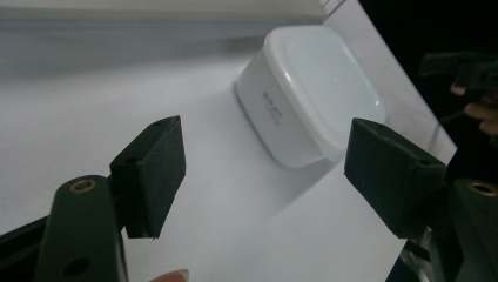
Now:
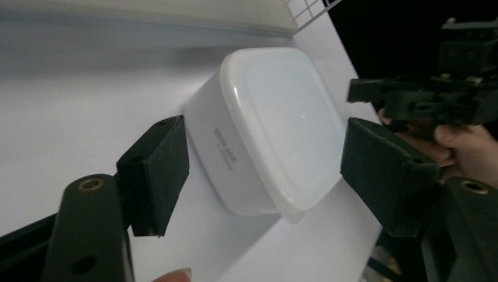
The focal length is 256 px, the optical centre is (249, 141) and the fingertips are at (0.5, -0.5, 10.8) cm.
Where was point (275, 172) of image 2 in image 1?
[316, 119]
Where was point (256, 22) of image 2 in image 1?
[288, 13]
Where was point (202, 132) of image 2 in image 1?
[252, 97]
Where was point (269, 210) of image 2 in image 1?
[316, 158]
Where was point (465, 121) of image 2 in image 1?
out of view
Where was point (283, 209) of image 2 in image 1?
[328, 153]
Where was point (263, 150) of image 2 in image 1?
[305, 102]
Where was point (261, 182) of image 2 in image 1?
[305, 130]
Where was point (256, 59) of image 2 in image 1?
[292, 35]
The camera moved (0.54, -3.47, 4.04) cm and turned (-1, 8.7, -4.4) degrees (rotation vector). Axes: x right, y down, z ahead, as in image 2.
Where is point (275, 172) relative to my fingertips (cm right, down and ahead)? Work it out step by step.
Match in image 1: (316, 119)
Lens distortion: small
Without the rotation = (316, 119) rotated by (1, -8.7, 4.4) degrees = (277, 119)
Disparity in y = 119 - 172 = -53 px
Pixels from centre = 119 - 141 = -22 px
Depth = (focal length * move down - pixels from centre * move ahead) / disparity = (256 * (-3.47) - (-22) * 4.04) / (-53) = (-888.32 - (-88.88)) / (-53) = -799.44 / (-53) = 15.1 cm
Right of the camera = (x - centre x) * depth / focal length = (275 - 249) * 15.1 / 256 = 1.5 cm
Down from the camera = (y - centre y) * depth / focal length = (172 - 141) * 15.1 / 256 = 1.8 cm
Offset = (right, down, depth) - fingertips = (1.5, 1.8, 15.1) - (0.5, -0.5, 10.8) = (1.0, 2.3, 4.3) cm
Between the fingers? no
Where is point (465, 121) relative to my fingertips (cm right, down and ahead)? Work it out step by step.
Match in image 1: out of view, so can't triangulate
Depth: about 23.5 cm
Right of the camera: about 20.1 cm
Down from the camera: about -1.8 cm
Offset = (right, down, depth) - fingertips = (20.1, -1.8, 23.5) - (0.5, -0.5, 10.8) = (19.6, -1.3, 12.7) cm
Between the fingers? no
